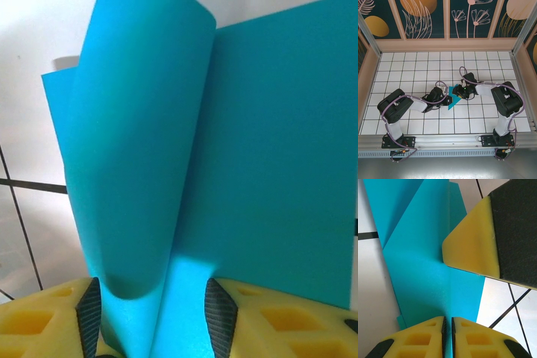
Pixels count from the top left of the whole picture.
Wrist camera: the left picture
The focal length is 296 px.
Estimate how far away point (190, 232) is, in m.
0.09
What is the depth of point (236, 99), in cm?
6.8
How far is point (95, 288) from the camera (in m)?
0.09
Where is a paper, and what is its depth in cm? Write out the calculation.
Pixel: (136, 149)
Opposite edges: (66, 179), (356, 179)
Size in the image = 356 - 66 = 290 px
Real size: about 6.4 cm
Distance = focal length * real size / size in the image = 296 * 6.4 / 290 = 6.5 cm
